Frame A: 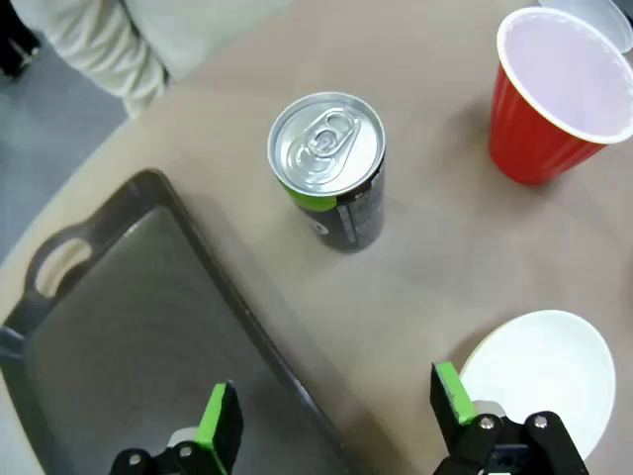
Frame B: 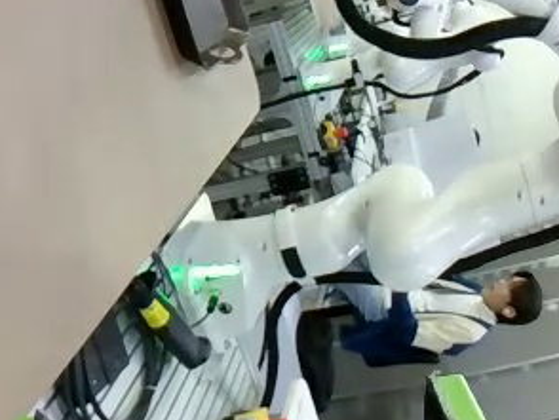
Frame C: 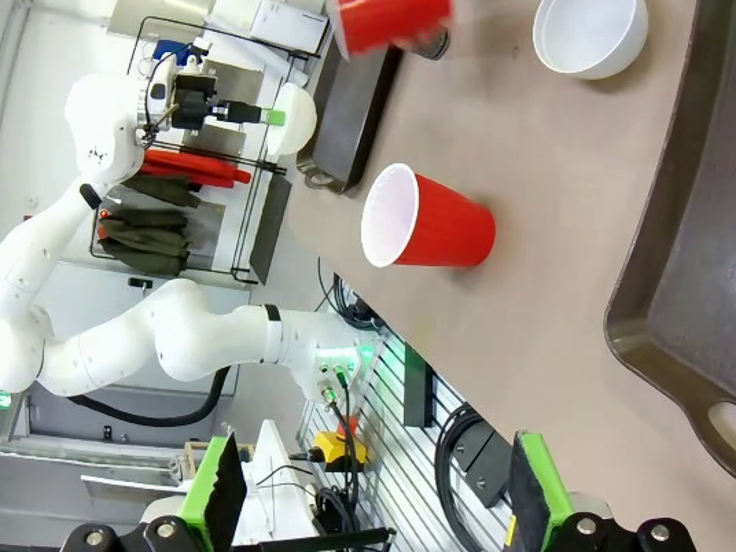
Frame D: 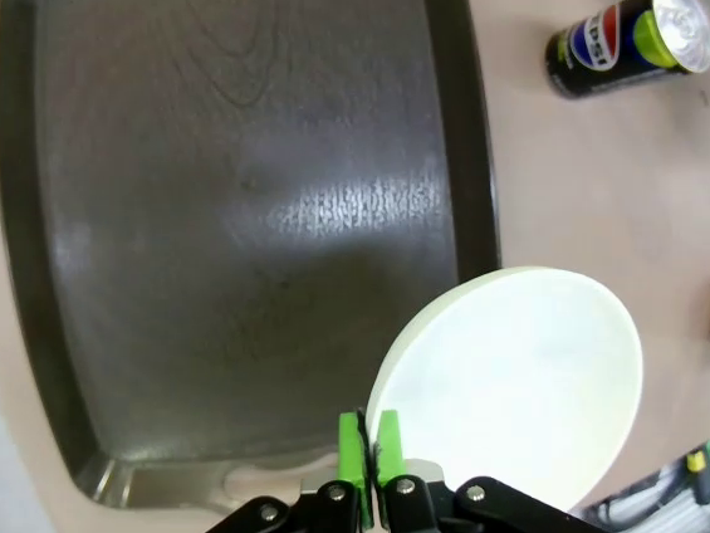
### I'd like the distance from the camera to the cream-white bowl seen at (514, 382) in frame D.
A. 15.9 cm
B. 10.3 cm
A.

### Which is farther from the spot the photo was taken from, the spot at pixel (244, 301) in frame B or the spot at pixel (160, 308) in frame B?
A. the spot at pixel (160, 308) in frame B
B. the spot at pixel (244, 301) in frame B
B.

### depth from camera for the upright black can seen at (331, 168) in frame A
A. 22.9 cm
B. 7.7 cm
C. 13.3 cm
C.

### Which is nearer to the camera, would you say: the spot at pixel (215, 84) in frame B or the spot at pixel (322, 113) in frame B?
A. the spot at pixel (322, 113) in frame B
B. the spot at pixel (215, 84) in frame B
B.

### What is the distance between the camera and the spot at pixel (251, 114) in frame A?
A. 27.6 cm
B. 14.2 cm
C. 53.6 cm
A.

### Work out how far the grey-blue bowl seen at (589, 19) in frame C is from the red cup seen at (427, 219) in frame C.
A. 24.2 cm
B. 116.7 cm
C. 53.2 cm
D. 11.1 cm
A.

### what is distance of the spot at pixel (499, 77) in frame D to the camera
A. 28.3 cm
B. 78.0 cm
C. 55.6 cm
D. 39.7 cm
A.

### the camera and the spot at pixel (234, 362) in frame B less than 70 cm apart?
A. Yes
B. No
B.

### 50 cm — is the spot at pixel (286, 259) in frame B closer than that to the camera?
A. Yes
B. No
B.

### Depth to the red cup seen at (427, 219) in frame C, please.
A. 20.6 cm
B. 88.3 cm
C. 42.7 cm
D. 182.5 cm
C.

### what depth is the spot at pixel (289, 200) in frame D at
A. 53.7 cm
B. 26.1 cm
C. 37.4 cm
B.

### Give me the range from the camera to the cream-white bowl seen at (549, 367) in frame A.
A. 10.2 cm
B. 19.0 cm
B.

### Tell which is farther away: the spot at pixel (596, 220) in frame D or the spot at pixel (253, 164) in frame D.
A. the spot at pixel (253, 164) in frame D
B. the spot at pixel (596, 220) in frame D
B.

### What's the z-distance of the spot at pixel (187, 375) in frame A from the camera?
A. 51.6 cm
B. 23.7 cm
B.

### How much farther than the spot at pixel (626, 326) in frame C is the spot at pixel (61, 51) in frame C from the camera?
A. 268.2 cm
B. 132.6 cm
A.

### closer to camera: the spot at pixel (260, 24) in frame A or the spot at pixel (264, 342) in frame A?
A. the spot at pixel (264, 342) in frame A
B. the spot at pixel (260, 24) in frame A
A.

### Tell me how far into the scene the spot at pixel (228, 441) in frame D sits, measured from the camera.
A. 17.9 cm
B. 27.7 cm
B.

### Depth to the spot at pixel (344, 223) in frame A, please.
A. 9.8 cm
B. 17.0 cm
B.

